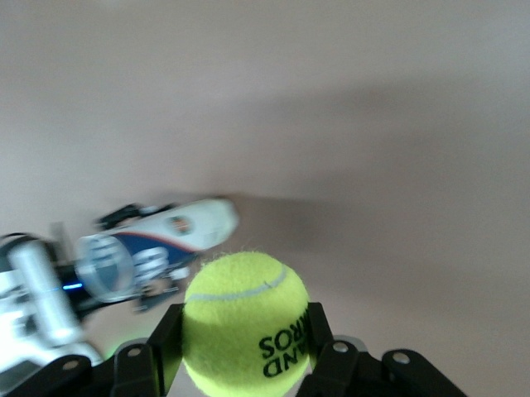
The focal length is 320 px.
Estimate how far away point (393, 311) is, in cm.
41.4
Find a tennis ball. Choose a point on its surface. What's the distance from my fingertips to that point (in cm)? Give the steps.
Where the fingertips would meet: pixel (245, 316), depth: about 16.4 cm
Tennis ball: pixel (245, 324), depth: about 12.7 cm
Forward = object depth - fingertip depth = 12.7 - 16.4 = -3.7 cm
Right of the fingertips: about 0.2 cm
Down from the fingertips: about -1.0 cm
Total distance = sqrt(forward^2 + right^2 + down^2) = sqrt((-3.7)^2 + 0.2^2 + (-1.0)^2) = 3.8 cm
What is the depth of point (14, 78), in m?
0.685
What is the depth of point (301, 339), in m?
0.133
